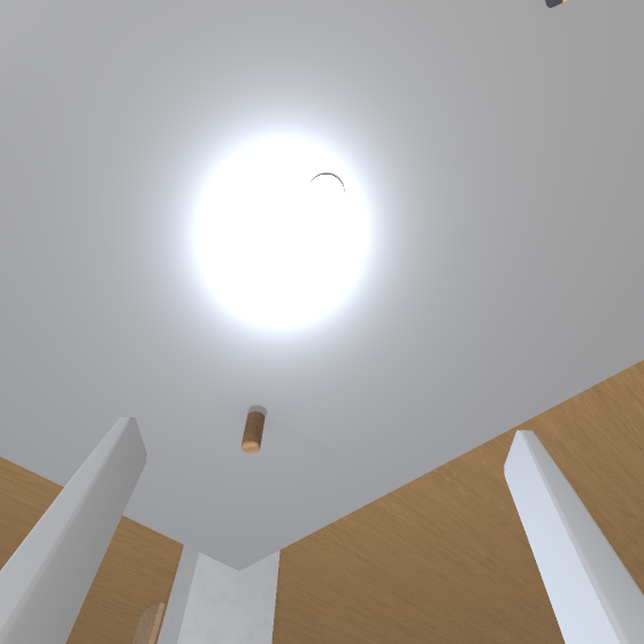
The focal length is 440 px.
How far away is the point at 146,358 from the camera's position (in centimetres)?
37.0

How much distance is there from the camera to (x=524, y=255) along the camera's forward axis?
12.31 inches

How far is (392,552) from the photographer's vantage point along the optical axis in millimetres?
2078

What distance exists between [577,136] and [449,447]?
28.9 centimetres

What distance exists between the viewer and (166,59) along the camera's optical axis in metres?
0.246

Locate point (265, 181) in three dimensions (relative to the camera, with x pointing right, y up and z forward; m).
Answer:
(-0.037, 0.091, 0.284)

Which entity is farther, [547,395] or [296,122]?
[547,395]

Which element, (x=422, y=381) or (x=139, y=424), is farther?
(x=139, y=424)

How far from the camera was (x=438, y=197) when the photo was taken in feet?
0.949

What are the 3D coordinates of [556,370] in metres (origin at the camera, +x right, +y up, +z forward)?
(0.198, -0.041, 0.373)

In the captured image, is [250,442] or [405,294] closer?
[405,294]

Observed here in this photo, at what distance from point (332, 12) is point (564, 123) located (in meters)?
0.149

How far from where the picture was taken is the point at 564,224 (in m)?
0.299

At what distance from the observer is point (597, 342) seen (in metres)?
0.355

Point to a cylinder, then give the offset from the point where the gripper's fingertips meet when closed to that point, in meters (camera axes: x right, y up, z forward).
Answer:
(253, 432), offset (-0.060, -0.065, 0.267)

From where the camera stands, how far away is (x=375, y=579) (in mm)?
2224

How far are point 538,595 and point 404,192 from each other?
2742mm

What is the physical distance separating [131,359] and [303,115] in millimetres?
241
